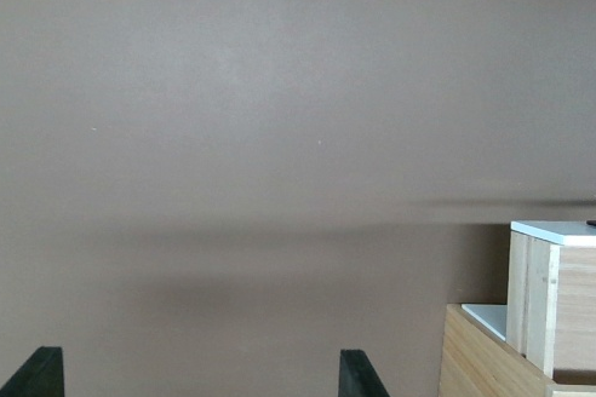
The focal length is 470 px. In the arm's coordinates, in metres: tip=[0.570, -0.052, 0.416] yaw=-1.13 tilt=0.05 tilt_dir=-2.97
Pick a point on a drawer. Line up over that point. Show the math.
Drawer: at (568, 298)
Where the gripper would land: (229, 185)
Offset right in the image ≈ 0.324 m
Offset up in the image ≈ -0.093 m
Image right, in the arm's axes = (cos(yaw), sin(yaw)) = (cos(-1.13), sin(-1.13)) = (0.427, -0.904)
Image up, in the arm's axes = (-sin(yaw), cos(yaw)) = (0.904, 0.427)
Move = offset right × image right + offset up × image up = 0.324 × (0.427, -0.904) + (-0.093) × (0.904, 0.427) = (0.054, -0.333) m
New position = tip + move = (0.570, -0.052) + (0.054, -0.333) = (0.624, -0.385) m
Length of the move = √(0.054² + (-0.333)²) = 0.337 m
Lined up to begin with (within 0.02 m)? 0.337 ≥ 0.02, so no
